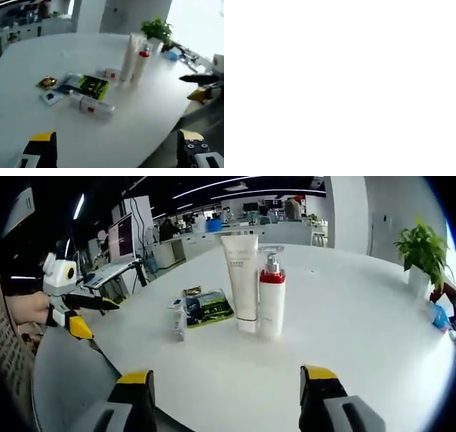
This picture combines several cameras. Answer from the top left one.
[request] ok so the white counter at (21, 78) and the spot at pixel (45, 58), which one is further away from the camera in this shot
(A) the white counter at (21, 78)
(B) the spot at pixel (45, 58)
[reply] B
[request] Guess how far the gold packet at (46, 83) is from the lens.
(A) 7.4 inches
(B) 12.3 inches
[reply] B
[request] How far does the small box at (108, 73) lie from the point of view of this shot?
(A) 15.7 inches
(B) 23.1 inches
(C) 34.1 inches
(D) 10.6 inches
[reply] A
